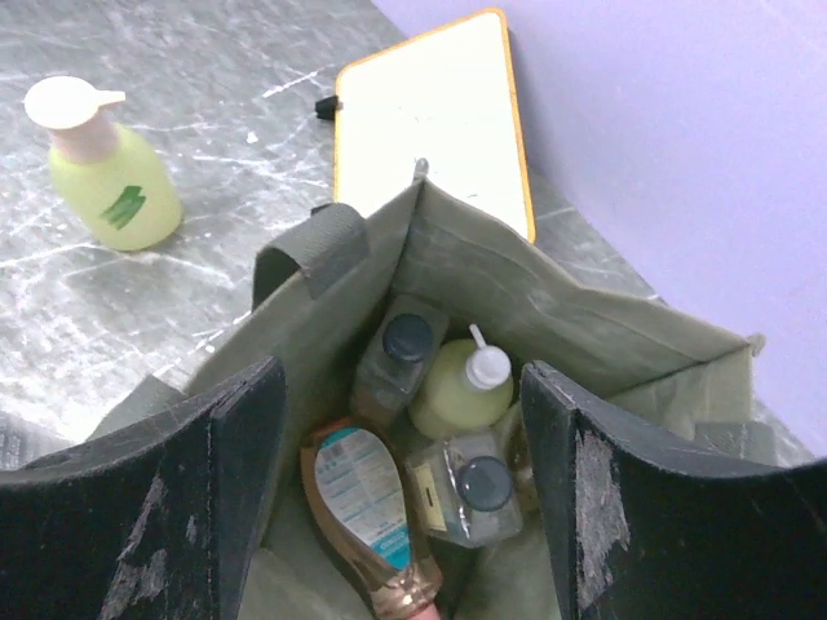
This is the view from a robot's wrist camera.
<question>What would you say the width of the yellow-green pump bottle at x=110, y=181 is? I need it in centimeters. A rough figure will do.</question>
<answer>Somewhere near 8cm.</answer>
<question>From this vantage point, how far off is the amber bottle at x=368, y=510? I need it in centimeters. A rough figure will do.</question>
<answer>Maybe 43cm.</answer>
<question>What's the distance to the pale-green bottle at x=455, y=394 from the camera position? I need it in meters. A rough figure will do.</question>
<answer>The camera is 0.40m from the pale-green bottle at x=455, y=394.</answer>
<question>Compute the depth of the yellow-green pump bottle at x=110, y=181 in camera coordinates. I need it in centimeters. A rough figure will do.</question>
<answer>About 42cm from the camera.</answer>
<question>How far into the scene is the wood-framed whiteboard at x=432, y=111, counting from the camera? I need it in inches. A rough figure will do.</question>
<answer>Depth: 21in.</answer>
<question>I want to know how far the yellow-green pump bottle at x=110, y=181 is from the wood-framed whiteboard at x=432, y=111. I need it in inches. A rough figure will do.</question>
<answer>Roughly 12in in a straight line.</answer>
